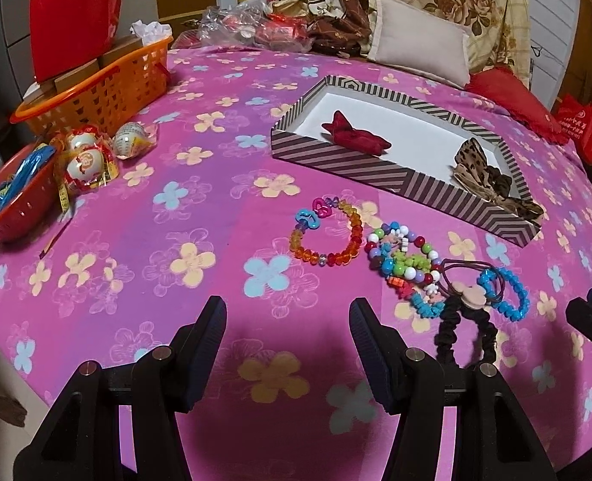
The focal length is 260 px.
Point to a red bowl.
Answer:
[16,203]

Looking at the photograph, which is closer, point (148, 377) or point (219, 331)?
point (148, 377)

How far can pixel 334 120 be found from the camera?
23.8 cm

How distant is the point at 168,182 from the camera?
0.26m

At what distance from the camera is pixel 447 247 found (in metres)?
0.23

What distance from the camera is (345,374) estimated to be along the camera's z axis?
15.7 centimetres

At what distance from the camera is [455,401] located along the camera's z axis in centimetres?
6.2

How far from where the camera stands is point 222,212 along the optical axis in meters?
0.24

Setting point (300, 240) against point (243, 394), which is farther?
point (300, 240)

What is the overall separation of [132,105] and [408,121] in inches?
18.62

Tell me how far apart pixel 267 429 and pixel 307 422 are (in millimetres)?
25

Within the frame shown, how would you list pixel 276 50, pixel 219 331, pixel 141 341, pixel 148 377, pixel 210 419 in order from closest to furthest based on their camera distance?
pixel 148 377
pixel 219 331
pixel 210 419
pixel 141 341
pixel 276 50

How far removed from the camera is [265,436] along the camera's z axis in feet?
0.42

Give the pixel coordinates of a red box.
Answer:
(76, 15)

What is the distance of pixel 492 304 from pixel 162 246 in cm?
30.0

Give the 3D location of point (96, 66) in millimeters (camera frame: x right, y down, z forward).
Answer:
(-301, -267, 248)

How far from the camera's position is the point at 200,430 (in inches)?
4.99

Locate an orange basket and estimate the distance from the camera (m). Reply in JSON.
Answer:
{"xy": [106, 85], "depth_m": 0.263}

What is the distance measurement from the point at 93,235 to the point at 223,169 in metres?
0.16

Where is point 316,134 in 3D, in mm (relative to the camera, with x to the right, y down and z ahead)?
(27, -135, 319)
